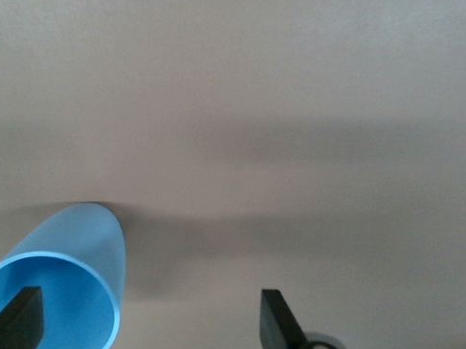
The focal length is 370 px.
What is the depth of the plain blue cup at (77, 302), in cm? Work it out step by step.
Actual size ≈ 7.7 cm
Endpoints: (20, 242), (114, 340)
Size in the image = √((114 − 20)² + (340 − 242)²) = 136 px
Depth = focal length × actual size / size in the image = 370 × 7.7 / 136 = 20.9 cm
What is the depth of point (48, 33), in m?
0.26
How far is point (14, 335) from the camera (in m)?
0.12
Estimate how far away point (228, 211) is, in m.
0.30
